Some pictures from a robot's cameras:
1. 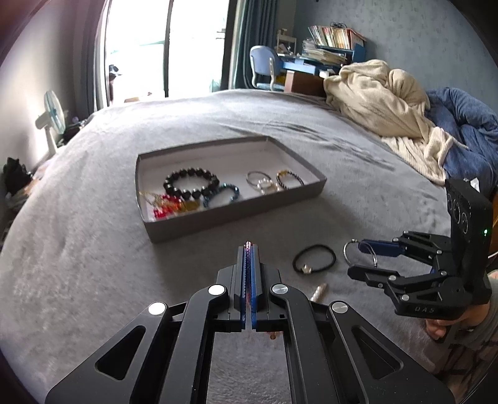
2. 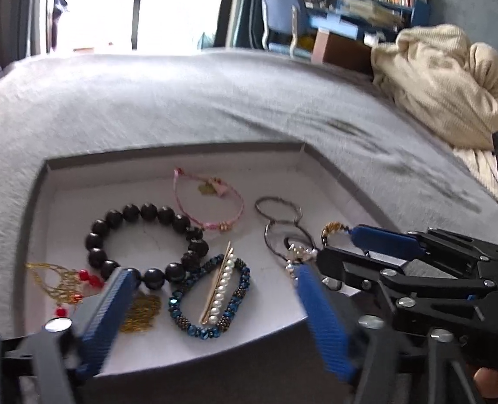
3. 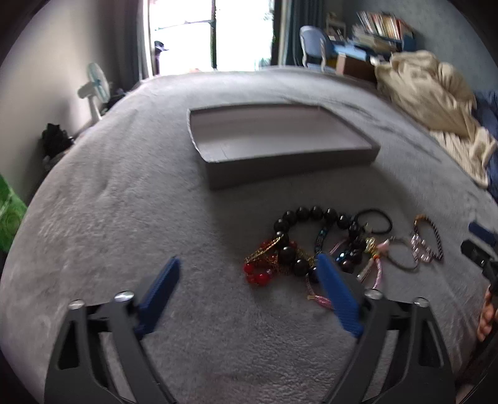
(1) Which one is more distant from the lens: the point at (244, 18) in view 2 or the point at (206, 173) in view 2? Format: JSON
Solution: {"result": "point at (244, 18) in view 2"}
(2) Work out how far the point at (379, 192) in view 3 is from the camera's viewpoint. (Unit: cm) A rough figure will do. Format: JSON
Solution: {"result_cm": 23}
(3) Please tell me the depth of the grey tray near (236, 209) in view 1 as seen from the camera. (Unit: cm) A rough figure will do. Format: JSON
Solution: {"result_cm": 24}
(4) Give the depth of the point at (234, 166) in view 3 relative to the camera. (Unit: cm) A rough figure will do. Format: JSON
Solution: {"result_cm": 20}
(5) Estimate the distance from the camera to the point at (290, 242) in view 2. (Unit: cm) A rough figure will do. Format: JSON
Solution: {"result_cm": 23}
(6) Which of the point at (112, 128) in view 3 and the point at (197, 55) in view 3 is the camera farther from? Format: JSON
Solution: {"result": "point at (197, 55) in view 3"}
